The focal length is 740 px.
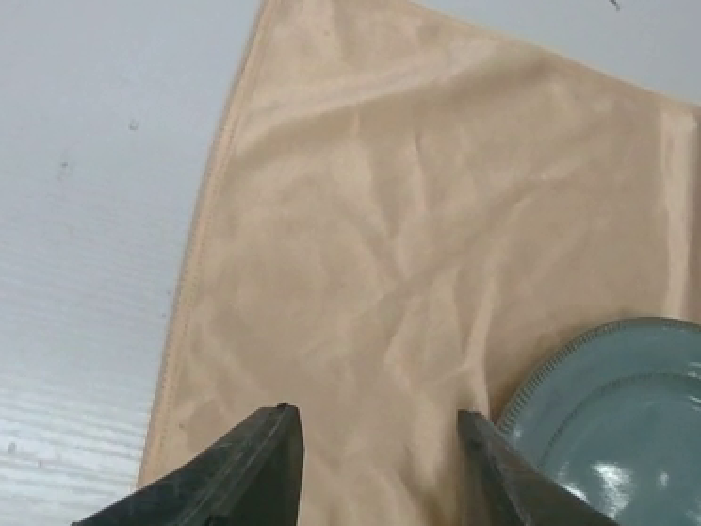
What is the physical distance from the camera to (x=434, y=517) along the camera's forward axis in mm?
308

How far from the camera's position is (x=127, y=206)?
0.318 metres

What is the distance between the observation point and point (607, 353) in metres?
0.343

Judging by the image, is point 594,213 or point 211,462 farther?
point 594,213

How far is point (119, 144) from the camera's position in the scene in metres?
0.326

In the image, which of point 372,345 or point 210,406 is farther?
point 372,345

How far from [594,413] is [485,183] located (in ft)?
0.412

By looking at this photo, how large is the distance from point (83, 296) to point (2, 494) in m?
0.080

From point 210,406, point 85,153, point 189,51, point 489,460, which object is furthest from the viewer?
point 189,51

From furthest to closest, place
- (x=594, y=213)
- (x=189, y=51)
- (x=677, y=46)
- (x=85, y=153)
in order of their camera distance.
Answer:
(x=677, y=46), (x=594, y=213), (x=189, y=51), (x=85, y=153)

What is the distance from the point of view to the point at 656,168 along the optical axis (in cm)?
41.2

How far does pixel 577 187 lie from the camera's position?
391mm

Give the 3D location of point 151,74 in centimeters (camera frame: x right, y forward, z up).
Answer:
(-8.8, 34.2, 8.3)

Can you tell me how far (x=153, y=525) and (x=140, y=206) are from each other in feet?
0.823

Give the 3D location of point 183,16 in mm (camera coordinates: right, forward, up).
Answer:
(-76, 356, 113)

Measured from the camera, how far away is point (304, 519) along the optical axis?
293 mm

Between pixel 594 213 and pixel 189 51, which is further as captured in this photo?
pixel 594 213

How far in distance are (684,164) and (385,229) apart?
0.194 meters

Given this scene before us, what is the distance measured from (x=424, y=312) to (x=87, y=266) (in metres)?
0.146

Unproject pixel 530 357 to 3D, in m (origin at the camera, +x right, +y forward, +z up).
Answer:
(0.087, 0.348, -0.045)

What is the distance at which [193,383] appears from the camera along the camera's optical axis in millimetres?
300

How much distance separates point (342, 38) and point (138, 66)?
0.327ft

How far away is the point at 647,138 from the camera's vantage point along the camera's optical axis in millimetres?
417
